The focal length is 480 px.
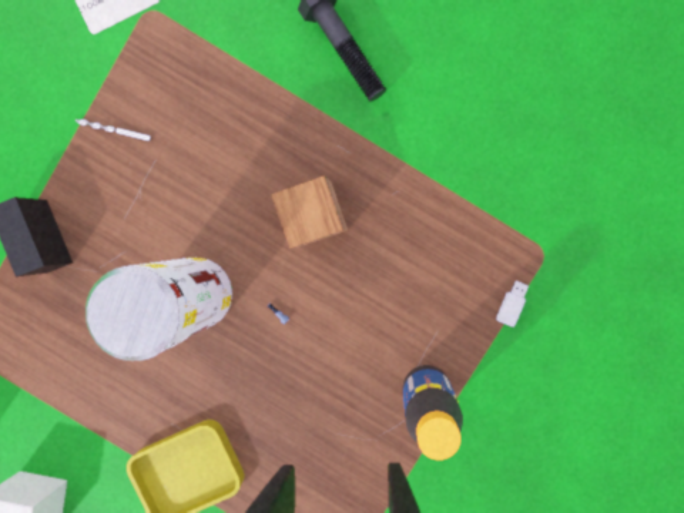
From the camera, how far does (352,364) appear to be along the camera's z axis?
453 millimetres

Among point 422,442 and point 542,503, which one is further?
point 542,503

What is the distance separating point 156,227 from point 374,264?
206 millimetres

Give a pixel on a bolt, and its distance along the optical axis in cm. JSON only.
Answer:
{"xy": [278, 314], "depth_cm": 45.1}

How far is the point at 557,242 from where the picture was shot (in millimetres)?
429

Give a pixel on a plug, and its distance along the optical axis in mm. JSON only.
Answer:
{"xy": [512, 304], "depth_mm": 427}

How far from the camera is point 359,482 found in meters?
0.458

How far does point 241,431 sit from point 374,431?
0.413 feet

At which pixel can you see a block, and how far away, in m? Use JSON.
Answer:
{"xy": [309, 213], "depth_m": 0.402}

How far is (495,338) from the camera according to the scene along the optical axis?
439mm

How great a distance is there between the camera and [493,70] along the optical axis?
427 millimetres

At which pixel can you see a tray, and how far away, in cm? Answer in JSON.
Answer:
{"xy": [187, 470], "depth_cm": 47.0}

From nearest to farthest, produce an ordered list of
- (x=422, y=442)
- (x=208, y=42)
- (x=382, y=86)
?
(x=422, y=442) < (x=382, y=86) < (x=208, y=42)

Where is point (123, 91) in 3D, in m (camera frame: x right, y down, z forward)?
(-0.200, -0.151, 0.460)

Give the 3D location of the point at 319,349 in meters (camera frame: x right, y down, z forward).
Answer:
(-0.020, 0.088, 0.455)

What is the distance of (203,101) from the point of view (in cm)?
45.4

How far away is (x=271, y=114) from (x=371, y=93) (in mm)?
96

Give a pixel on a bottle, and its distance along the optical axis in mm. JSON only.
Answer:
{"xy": [432, 412], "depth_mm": 349}

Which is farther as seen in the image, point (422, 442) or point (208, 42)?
point (208, 42)

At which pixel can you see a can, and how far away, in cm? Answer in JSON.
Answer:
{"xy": [156, 305], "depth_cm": 34.0}

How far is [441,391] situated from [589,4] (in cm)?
36.2

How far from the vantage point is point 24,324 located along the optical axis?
48.1 cm

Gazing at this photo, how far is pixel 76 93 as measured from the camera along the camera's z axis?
1.525 feet
